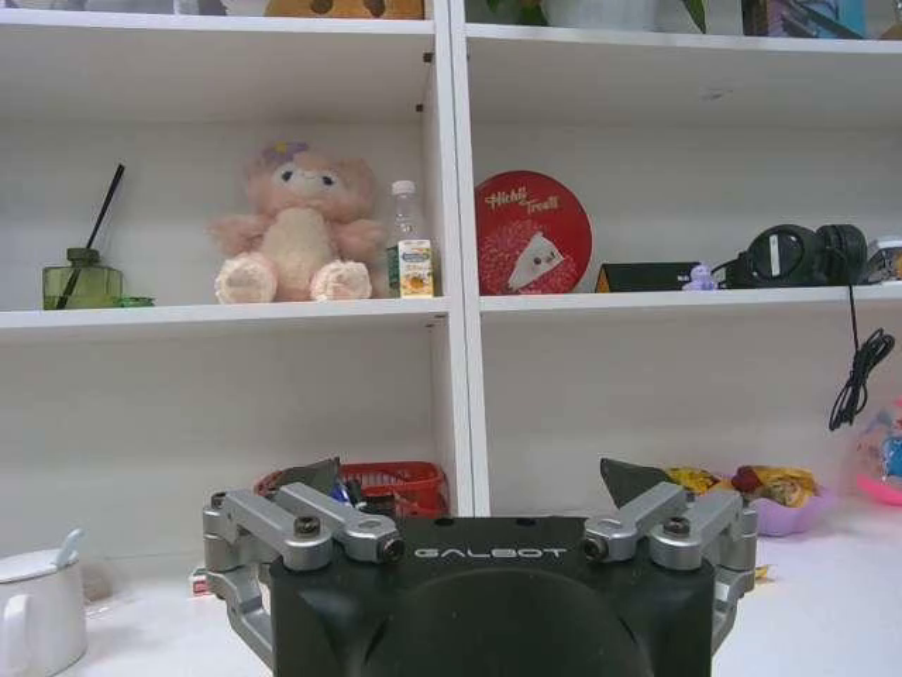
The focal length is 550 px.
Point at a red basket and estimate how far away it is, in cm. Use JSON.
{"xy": [412, 497], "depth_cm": 69.5}
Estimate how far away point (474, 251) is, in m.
0.655
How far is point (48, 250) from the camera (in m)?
0.808
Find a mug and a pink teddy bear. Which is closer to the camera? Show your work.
Mug: at (42, 602), depth ~ 47.9 cm
Pink teddy bear: at (307, 246), depth ~ 73.8 cm
Compare the depths: 47.9 < 73.8
Answer: mug
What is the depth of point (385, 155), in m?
0.880
